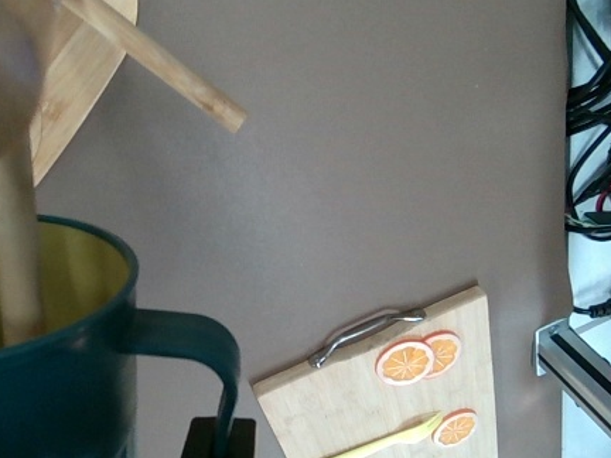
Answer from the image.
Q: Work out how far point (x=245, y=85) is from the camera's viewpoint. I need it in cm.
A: Around 36.9cm.
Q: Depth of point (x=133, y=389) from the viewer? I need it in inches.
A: Its depth is about 5.0in.
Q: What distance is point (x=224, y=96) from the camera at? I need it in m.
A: Close to 0.205m.
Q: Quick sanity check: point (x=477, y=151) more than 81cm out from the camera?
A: No.
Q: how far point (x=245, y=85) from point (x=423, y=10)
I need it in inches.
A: 5.2in
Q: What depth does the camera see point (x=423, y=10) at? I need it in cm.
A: I'd say 38.7cm.
